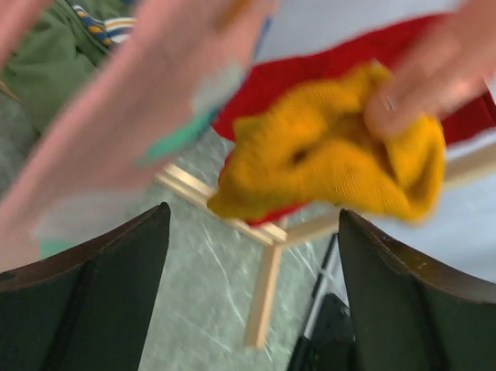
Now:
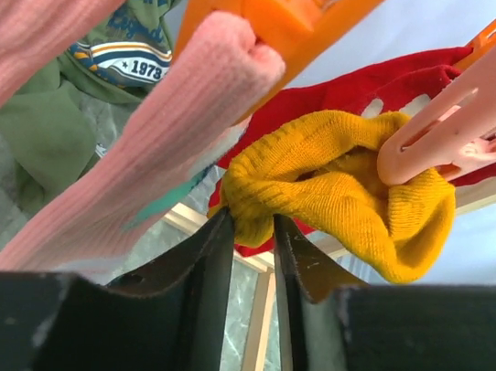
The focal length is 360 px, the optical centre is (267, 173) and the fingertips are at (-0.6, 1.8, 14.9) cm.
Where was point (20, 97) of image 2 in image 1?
[39, 66]
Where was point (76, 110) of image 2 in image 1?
[90, 81]
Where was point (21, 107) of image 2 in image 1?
[39, 76]
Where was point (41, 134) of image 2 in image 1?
[58, 103]
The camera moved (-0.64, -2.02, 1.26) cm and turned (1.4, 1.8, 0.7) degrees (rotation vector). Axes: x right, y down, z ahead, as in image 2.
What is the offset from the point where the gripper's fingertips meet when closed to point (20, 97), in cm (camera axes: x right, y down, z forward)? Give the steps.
Same point in image 1: (39, 66)
Lens distortion: small
Corrected for the turn = (39, 66) rotated by (-1.4, -1.8, -0.7) degrees = (23, 76)
Parallax in y = 76 − 97 = -21 px
Pixels from centre = 76 − 173 = -97 px
Depth = (focal length × move down − pixels from centre × move ahead) ÷ parallax = (360 × (-2.02) − (-97) × 1.26) ÷ (-21) = (-727.2 − (-122.22)) ÷ (-21) = -604.98 ÷ (-21) = 28.8 cm
Right of the camera ≈ -20.1 cm
Down from the camera ≈ -6.2 cm
From the fingertips = (right, down, depth) − fingertips = (-20.1, -6.2, 28.8) − (-0.6, 1.8, 14.9) = (-19.5, -8.0, 13.9) cm
Between the fingers? no
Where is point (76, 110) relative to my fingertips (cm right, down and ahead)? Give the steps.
Same point in image 1: (90, 81)
Lens distortion: small
Corrected for the turn = (90, 81) rotated by (-1.4, -1.8, -0.7) degrees = (76, 91)
Parallax in y = 91 − 110 = -19 px
Pixels from centre = 91 − 173 = -82 px
Depth = (focal length × move down − pixels from centre × move ahead) ÷ parallax = (360 × (-2.02) − (-82) × 1.26) ÷ (-19) = (-727.2 − (-103.32)) ÷ (-19) = -623.88 ÷ (-19) = 32.8 cm
Right of the camera ≈ -17.7 cm
Down from the camera ≈ -5.8 cm
From the fingertips = (right, down, depth) − fingertips = (-17.7, -5.8, 32.8) − (-0.6, 1.8, 14.9) = (-17.1, -7.6, 17.9) cm
Between the fingers? no
